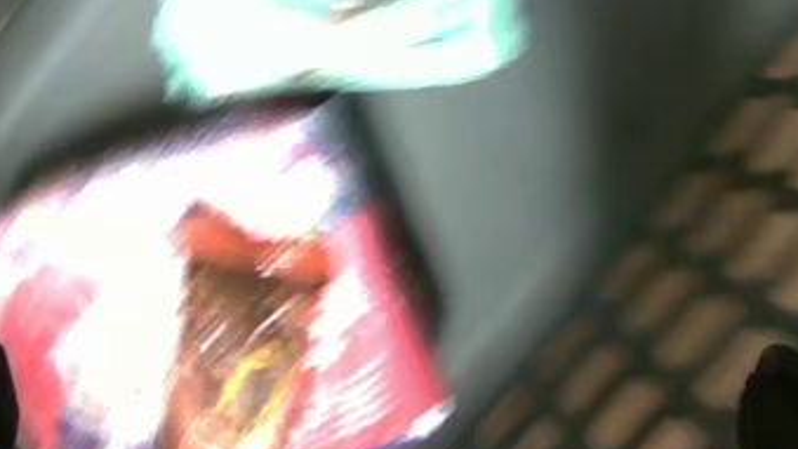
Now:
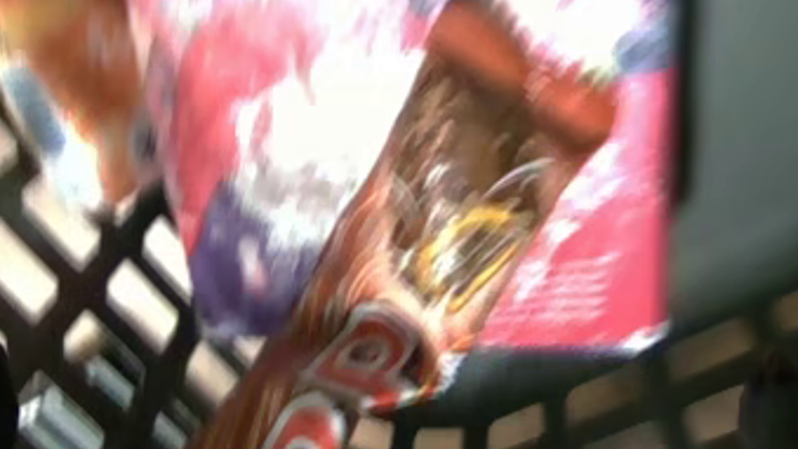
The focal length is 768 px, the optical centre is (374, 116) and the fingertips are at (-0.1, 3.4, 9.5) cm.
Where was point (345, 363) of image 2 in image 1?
out of view
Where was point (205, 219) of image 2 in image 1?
out of view
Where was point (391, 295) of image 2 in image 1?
out of view
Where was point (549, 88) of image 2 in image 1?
[272, 252]
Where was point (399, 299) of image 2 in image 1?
out of view
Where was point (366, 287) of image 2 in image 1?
out of view
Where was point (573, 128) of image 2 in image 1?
[301, 275]
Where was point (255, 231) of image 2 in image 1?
[95, 448]
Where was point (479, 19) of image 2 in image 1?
[207, 221]
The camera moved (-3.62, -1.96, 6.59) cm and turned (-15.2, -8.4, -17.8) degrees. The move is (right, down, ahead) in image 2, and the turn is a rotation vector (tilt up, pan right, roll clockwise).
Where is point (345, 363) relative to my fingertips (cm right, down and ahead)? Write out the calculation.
Match in image 1: out of view, so can't triangulate
Depth by eye ≈ 17.0 cm
Right of the camera = (x - centre x) * depth / focal length = (345 - 374) * 17.0 / 768 = -0.6 cm
Down from the camera = (y - centre y) * depth / focal length = (363 - 116) * 17.0 / 768 = 5.5 cm
Offset = (right, down, depth) - fingertips = (-0.6, 5.5, 17.0) - (-0.1, 3.4, 9.5) = (-0.5, 2.1, 7.5) cm
Between the fingers? no
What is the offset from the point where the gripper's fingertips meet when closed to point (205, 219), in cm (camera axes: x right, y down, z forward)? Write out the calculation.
Match in image 1: out of view, so can't triangulate
Depth by eye ≈ 20.6 cm
Right of the camera = (x - centre x) * depth / focal length = (205 - 374) * 20.6 / 768 = -4.5 cm
Down from the camera = (y - centre y) * depth / focal length = (219 - 116) * 20.6 / 768 = 2.8 cm
Offset = (right, down, depth) - fingertips = (-4.5, 2.8, 20.6) - (-0.1, 3.4, 9.5) = (-4.4, -0.6, 11.1) cm
Between the fingers? no
